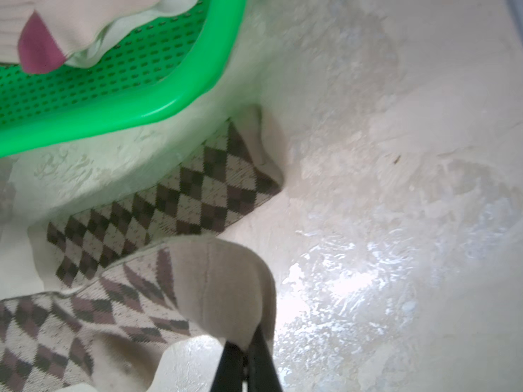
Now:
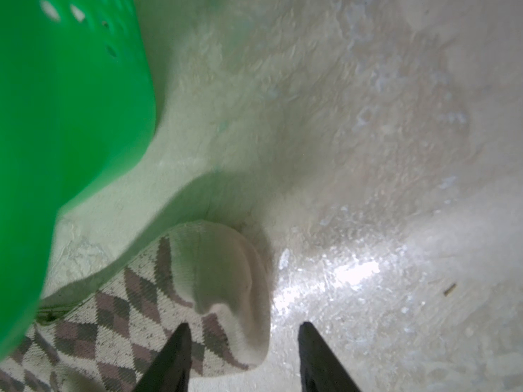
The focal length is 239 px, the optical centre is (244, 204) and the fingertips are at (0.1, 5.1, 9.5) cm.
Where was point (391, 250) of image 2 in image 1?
[361, 137]
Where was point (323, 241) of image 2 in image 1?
[321, 134]
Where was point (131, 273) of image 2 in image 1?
[209, 149]
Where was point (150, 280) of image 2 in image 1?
[223, 149]
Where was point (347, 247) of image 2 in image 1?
[335, 137]
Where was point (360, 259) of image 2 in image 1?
[343, 144]
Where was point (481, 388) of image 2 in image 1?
[423, 229]
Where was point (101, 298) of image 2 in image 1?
[183, 173]
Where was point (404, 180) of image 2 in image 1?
[366, 93]
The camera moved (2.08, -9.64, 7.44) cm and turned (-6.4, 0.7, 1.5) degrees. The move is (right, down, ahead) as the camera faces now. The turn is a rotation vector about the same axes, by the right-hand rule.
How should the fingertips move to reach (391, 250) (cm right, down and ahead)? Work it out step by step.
Same point in image 1: (361, 137)
Lens distortion: small
With the camera's turn undone = (361, 137) rotated by (6.4, -0.7, -1.5) degrees = (360, 104)
Shift in y = 104 - 250 = -146 px
Pixels from centre = 104 - 204 = -100 px
Depth = (focal length × move down - pixels from centre × move ahead) / shift = (239 × (-9.64) - (-100) × 7.44) / (-146) = (-2303.96 - (-744)) / (-146) = -1559.96 / (-146) = 10.7 cm
Right of the camera ≈ 6.6 cm
Down from the camera ≈ 1.9 cm
From the fingertips = (right, down, depth) - fingertips = (6.6, 1.9, 10.7) - (0.1, 5.1, 9.5) = (6.5, -3.2, 1.2) cm
Would closing now pinch that exact spot? no
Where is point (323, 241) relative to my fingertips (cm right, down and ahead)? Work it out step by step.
Same point in image 1: (321, 134)
Lens distortion: small, but non-square pixels can throw off triangulation
Depth ≈ 12.1 cm
Right of the camera = (x - centre x) × depth / focal length = (323 - 244) × 12.1 / 239 = 4.0 cm
Down from the camera = (y - centre y) × depth / focal length = (241 - 204) × 12.1 / 239 = 1.9 cm
From the fingertips = (right, down, depth) - fingertips = (4.0, 1.9, 12.1) - (0.1, 5.1, 9.5) = (3.9, -3.2, 2.6) cm
Would closing now pinch that exact spot? no
